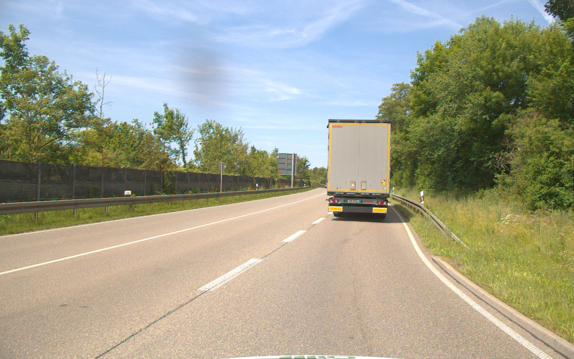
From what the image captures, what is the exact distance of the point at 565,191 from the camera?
19.1 m

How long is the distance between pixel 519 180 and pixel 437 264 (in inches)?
571

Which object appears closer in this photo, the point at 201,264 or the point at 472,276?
the point at 472,276

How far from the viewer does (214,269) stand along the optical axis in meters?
8.48

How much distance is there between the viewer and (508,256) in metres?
10.0

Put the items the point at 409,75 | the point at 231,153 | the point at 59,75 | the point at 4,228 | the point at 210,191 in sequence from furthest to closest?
the point at 231,153
the point at 409,75
the point at 210,191
the point at 59,75
the point at 4,228

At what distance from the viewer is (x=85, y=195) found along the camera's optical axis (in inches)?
790

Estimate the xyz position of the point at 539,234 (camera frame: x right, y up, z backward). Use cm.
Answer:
(635, -143, -1237)

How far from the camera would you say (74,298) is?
629cm

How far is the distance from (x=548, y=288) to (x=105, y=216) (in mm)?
16005

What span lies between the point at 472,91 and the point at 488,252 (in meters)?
22.3

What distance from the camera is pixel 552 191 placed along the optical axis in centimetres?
1936

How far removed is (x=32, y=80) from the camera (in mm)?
22093

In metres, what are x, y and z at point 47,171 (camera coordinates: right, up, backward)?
(-8.95, 0.18, -17.68)

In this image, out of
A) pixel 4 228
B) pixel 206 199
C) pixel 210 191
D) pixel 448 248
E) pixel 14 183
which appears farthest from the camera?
pixel 210 191

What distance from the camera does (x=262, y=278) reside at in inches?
307

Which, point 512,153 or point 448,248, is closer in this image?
point 448,248

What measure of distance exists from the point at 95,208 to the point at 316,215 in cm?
977

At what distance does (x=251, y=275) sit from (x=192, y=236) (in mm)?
6189

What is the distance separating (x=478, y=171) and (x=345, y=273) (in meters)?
27.2

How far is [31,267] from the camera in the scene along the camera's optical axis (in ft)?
27.8

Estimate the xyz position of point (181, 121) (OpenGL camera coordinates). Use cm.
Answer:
(-1144, 545, -5034)

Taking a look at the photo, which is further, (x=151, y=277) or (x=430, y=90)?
(x=430, y=90)
